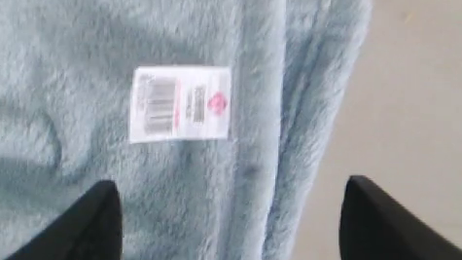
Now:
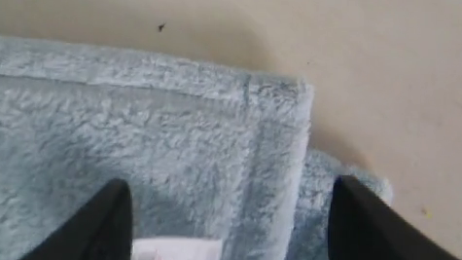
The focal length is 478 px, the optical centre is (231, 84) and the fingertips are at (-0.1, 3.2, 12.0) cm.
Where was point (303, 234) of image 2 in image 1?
[300, 55]
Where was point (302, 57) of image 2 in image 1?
out of view
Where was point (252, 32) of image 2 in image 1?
out of view
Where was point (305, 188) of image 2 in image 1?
[294, 13]
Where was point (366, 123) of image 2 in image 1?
out of view
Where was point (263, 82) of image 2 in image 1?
out of view
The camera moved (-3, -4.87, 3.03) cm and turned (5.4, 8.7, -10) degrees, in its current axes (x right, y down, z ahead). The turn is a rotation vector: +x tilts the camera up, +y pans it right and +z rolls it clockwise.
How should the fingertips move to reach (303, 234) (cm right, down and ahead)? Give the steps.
Same point in image 1: (300, 55)
Lens distortion: small
With the camera's turn undone = (300, 55) rotated by (-5.4, -8.7, 10) degrees = (227, 106)
Parallax in y = 106 - 234 = -128 px
Pixels from centre = 106 - 84 = 22 px
Depth = (focal length * move down - pixels from centre * move ahead) / parallax = (478 * (-4.87) - 22 * 3.03) / (-128) = (-2327.86 - 66.66) / (-128) = -2394.52 / (-128) = 18.7 cm
Right of the camera = (x - centre x) * depth / focal length = (303 - 231) * 18.7 / 478 = 2.8 cm
Down from the camera = (y - centre y) * depth / focal length = (234 - 84) * 18.7 / 478 = 5.9 cm
From the fingertips = (right, down, depth) - fingertips = (2.8, 5.9, 18.7) - (-0.1, 3.2, 12.0) = (2.9, 2.7, 6.7) cm
Between the fingers? no
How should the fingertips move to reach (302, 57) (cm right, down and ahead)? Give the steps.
Same point in image 1: out of view, so can't triangulate
Depth by eye ~ 19.4 cm
Right of the camera = (x - centre x) * depth / focal length = (302 - 231) * 19.4 / 478 = 2.9 cm
Down from the camera = (y - centre y) * depth / focal length = (57 - 84) * 19.4 / 478 = -1.1 cm
From the fingertips = (right, down, depth) - fingertips = (2.9, -1.1, 19.4) - (-0.1, 3.2, 12.0) = (3.0, -4.3, 7.4) cm
Between the fingers? no
